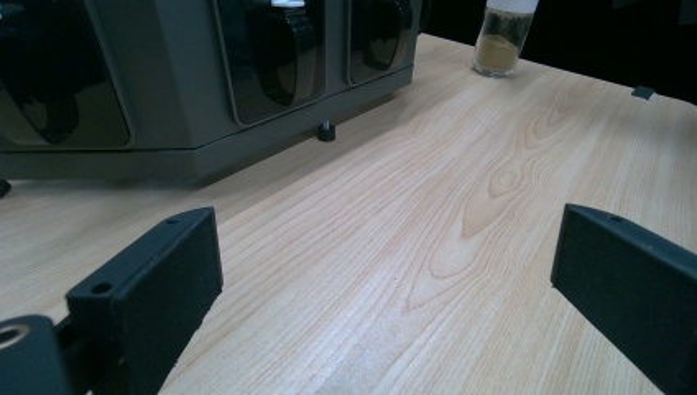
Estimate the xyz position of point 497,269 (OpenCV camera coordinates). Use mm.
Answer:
(86, 41, 207)

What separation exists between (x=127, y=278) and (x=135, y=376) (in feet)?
0.057

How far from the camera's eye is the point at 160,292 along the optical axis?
0.069m

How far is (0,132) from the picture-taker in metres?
0.200

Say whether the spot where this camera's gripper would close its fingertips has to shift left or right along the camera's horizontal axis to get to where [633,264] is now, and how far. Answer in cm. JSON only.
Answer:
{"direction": "right", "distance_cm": 4.8}

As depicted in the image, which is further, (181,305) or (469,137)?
(469,137)

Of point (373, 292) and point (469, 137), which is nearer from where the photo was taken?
point (373, 292)

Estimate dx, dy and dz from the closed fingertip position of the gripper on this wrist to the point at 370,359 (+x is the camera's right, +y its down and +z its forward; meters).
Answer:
(0.000, 0.064, 0.045)

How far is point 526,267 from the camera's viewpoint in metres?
0.209

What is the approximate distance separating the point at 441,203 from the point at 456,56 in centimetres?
39.3

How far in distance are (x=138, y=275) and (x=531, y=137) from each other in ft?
1.186

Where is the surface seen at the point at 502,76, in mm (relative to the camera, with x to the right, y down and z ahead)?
(206, -164, 479)

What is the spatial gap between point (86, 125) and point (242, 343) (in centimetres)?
15.3

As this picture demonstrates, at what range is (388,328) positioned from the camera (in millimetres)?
171

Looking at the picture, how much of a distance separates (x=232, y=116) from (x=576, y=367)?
0.760ft

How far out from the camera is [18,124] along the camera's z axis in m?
0.179

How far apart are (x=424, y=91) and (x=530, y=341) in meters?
0.322

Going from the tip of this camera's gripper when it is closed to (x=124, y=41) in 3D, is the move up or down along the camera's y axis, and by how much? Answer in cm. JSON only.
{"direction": "up", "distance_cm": 8.7}

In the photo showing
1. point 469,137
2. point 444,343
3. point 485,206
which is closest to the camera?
point 444,343

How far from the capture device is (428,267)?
0.204 meters

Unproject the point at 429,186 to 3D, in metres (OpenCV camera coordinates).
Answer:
(0.061, -0.009, 0.269)

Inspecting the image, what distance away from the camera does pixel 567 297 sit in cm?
9.0

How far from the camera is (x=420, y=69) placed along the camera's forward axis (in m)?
0.489

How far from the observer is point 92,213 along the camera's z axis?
0.738ft

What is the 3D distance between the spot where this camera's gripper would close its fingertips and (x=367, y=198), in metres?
0.138

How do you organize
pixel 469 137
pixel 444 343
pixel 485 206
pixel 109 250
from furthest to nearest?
pixel 469 137 → pixel 485 206 → pixel 109 250 → pixel 444 343

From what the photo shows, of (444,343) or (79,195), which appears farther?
(79,195)
